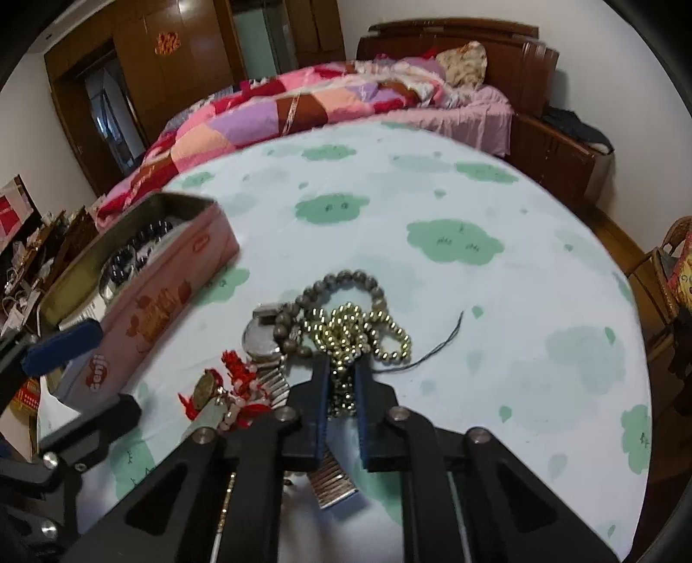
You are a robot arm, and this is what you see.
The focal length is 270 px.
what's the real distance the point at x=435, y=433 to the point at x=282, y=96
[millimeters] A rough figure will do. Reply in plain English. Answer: 1117 mm
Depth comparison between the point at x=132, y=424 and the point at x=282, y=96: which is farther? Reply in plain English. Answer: The point at x=282, y=96 is farther.
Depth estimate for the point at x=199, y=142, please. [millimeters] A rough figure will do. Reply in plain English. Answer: Looks like 690 mm.
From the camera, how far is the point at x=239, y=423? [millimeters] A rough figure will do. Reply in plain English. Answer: I'd estimate 116 mm.
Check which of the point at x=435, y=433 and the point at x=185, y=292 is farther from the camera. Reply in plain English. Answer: The point at x=185, y=292 is more distant.
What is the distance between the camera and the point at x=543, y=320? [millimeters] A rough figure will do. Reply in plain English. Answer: The point at x=543, y=320 sits about 122 mm away.
